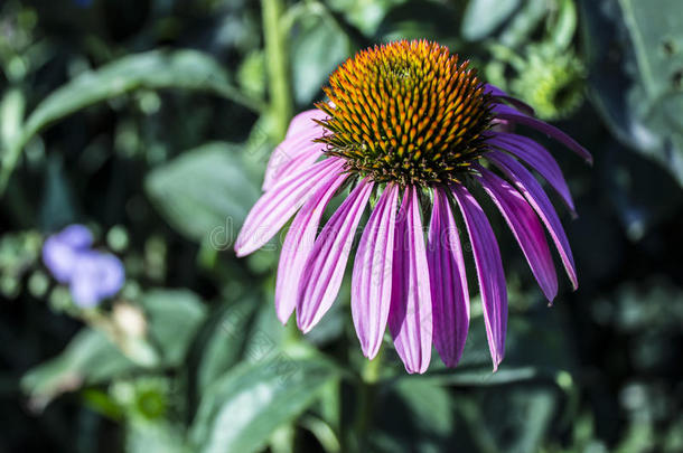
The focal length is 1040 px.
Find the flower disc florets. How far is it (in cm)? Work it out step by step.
Location: (407, 114)
Edges: (317, 105), (489, 121)
Size in pixels = sqrt((489 - 317)^2 + (121 - 105)^2) = 173 px
Real size: about 3.4 cm
Depth = focal length * real size / size in pixels = 1040 * 3.4 / 173 = 20.4 cm
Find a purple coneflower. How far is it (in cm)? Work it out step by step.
Location: (410, 175)
Edges: (309, 329), (474, 71)
Size in pixels = sqrt((474 - 309)^2 + (329 - 71)^2) = 306 px
Real size: about 5.9 cm
Depth = focal length * real size / size in pixels = 1040 * 5.9 / 306 = 20.1 cm
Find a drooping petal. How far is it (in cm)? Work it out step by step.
Location: (485, 270)
Edges: (462, 187), (496, 368)
Size in pixels = sqrt((496 - 462)^2 + (368 - 187)^2) = 184 px
Real size: about 3.3 cm
Depth = focal length * real size / size in pixels = 1040 * 3.3 / 184 = 18.7 cm
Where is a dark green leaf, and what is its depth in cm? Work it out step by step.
Location: (204, 194)
Edges: (151, 172), (248, 211)
Size in pixels = sqrt((248 - 151)^2 + (211 - 172)^2) = 105 px
Real size: about 3.1 cm
Depth = focal length * real size / size in pixels = 1040 * 3.1 / 105 = 30.7 cm
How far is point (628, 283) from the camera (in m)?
0.34
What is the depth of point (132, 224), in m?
0.36
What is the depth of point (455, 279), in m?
0.19
